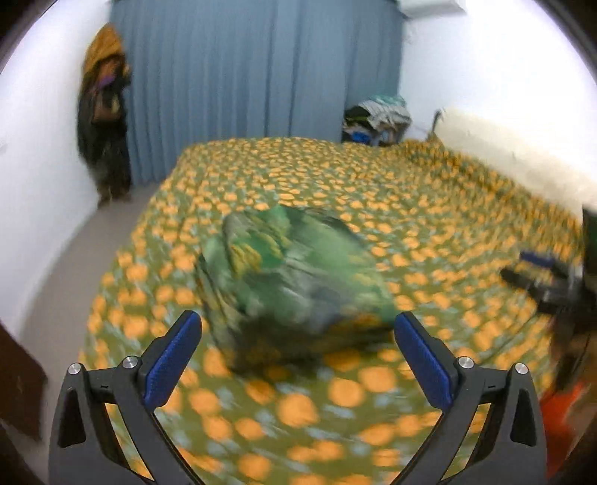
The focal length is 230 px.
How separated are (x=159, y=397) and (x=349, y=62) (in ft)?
9.016

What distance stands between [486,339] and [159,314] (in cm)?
55.4

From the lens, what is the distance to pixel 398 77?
6.516 ft

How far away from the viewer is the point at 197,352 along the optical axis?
0.263 meters

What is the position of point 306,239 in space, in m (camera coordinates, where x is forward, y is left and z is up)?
(0.310, -0.011, 0.011)

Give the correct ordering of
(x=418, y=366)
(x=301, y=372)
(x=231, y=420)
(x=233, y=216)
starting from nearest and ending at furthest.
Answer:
(x=418, y=366) → (x=231, y=420) → (x=301, y=372) → (x=233, y=216)

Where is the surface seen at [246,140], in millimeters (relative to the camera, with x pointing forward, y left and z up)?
(1334, 322, 679)

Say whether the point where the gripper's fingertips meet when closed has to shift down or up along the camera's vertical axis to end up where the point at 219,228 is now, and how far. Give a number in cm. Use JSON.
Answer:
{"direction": "up", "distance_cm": 7.9}

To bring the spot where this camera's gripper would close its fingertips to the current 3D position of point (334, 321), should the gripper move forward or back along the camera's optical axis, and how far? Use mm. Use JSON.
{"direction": "forward", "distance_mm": 108}

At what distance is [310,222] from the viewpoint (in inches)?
13.48

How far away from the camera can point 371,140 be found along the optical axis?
2.228 meters

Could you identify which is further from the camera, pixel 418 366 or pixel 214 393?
pixel 214 393

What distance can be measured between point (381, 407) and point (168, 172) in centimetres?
250.0

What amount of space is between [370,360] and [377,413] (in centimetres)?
7.7

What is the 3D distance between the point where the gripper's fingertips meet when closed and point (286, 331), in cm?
11.5

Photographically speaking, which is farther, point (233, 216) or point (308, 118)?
point (308, 118)

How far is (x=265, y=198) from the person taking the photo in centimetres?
66.1

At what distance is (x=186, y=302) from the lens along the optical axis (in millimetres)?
330

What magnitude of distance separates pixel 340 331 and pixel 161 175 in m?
2.451

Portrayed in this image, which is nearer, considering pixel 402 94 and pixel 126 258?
pixel 126 258

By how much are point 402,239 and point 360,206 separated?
0.611ft

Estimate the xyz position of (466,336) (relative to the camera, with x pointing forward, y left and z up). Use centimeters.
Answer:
(29.7, -29.1, -15.3)

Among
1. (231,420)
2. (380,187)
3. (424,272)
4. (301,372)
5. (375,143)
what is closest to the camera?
(231,420)

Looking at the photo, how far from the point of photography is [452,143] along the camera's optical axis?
1337 mm

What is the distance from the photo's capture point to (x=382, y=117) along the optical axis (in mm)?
2034

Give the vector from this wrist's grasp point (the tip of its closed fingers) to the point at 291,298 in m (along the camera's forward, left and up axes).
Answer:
(0.107, 0.006, -0.019)

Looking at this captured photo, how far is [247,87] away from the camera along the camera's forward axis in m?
1.758
